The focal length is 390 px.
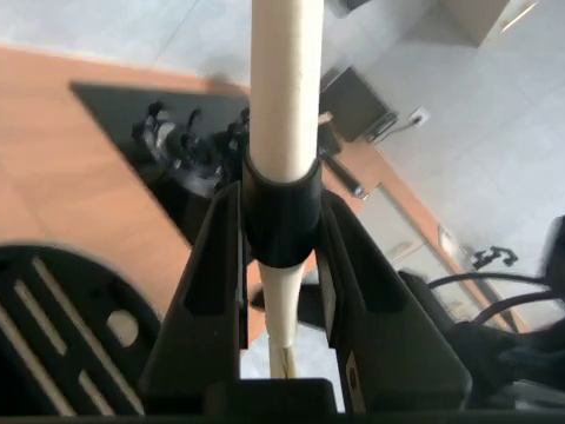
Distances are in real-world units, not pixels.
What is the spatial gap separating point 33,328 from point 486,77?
2.130 m

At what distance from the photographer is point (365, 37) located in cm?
161.5

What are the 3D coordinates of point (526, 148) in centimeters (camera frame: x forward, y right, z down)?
(189.6, 114.4, -29.6)

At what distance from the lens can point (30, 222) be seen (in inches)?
16.20

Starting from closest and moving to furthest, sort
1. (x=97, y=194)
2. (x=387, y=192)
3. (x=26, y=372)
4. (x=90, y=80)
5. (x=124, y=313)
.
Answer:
(x=26, y=372) → (x=124, y=313) → (x=97, y=194) → (x=90, y=80) → (x=387, y=192)

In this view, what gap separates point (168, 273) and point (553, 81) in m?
1.974

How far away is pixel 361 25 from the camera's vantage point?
1.488 metres

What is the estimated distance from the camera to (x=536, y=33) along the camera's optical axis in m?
1.778

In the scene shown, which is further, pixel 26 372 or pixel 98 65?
pixel 98 65

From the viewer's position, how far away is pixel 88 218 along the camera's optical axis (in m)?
0.482

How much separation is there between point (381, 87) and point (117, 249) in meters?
1.833

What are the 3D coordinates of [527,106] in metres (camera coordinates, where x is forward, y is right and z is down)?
(1.854, 1.124, -0.484)

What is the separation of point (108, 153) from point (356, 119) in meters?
1.384

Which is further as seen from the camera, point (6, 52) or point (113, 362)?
point (6, 52)

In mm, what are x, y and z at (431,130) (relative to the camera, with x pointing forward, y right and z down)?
(1999, 744, -411)

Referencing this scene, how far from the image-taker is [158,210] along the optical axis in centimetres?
60.3

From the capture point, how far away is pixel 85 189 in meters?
0.509

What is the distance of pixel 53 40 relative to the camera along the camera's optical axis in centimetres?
62.0

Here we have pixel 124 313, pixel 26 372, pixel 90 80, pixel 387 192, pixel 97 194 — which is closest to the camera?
pixel 26 372

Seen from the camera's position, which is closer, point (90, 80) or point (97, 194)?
point (97, 194)

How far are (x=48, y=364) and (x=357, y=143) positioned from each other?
1.775m

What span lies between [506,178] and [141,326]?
2.090 meters

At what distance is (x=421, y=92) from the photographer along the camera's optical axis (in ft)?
6.499
